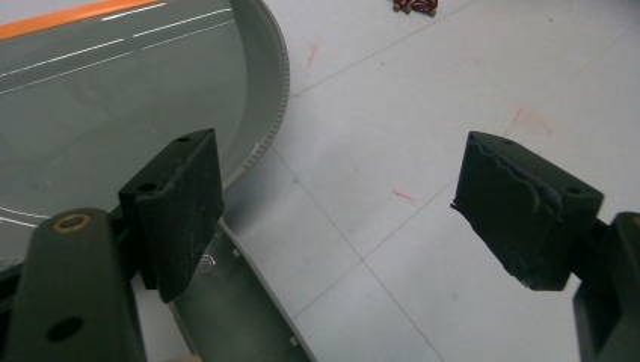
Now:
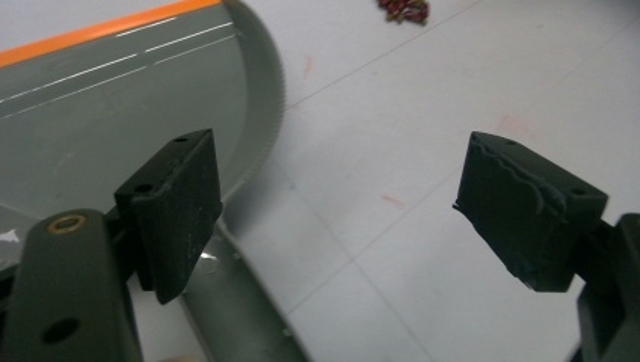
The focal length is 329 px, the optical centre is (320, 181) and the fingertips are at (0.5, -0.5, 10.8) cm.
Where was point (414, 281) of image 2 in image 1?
[427, 283]
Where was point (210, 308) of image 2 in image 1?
[206, 312]
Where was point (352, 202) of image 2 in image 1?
[361, 198]
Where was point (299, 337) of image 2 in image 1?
[306, 346]
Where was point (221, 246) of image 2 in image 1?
[219, 243]
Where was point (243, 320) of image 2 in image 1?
[244, 326]
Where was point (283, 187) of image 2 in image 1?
[285, 181]
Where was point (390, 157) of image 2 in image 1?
[400, 150]
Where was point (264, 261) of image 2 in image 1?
[267, 261]
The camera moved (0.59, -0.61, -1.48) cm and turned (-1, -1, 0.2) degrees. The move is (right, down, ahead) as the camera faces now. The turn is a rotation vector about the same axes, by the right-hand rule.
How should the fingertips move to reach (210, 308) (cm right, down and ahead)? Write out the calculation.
In image 1: (206, 312)
Lens distortion: small
Corrected for the turn = (206, 312) rotated by (1, 1, -0.2) degrees = (214, 305)
Disparity in x = 214 - 210 = 4 px, too small to triangulate
Depth ~ 14.7 cm
Right of the camera = (x - centre x) * depth / focal length = (210 - 320) * 14.7 / 329 = -4.9 cm
Down from the camera = (y - centre y) * depth / focal length = (308 - 181) * 14.7 / 329 = 5.7 cm
Offset = (right, down, depth) - fingertips = (-4.9, 5.7, 14.7) - (0.5, -0.5, 10.8) = (-5.4, 6.2, 3.9) cm
Between the fingers? no
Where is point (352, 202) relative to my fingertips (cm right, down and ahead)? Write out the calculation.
In image 1: (361, 198)
Lens distortion: small
Corrected for the turn = (361, 198) rotated by (1, 1, -0.2) degrees = (367, 192)
Disparity in x = 367 - 352 = 15 px
Pixels from centre = 367 - 320 = 47 px
Depth = (focal length * move right - pixels from centre * move ahead) / disparity = (329 * 0.59 - 47 * (-1.48)) / 15 = (194.11 - (-69.56)) / 15 = 263.67 / 15 = 17.6 cm
Right of the camera = (x - centre x) * depth / focal length = (352 - 320) * 17.6 / 329 = 1.7 cm
Down from the camera = (y - centre y) * depth / focal length = (202 - 181) * 17.6 / 329 = 1.1 cm
Offset = (right, down, depth) - fingertips = (1.7, 1.1, 17.6) - (0.5, -0.5, 10.8) = (1.2, 1.6, 6.8) cm
Between the fingers? no
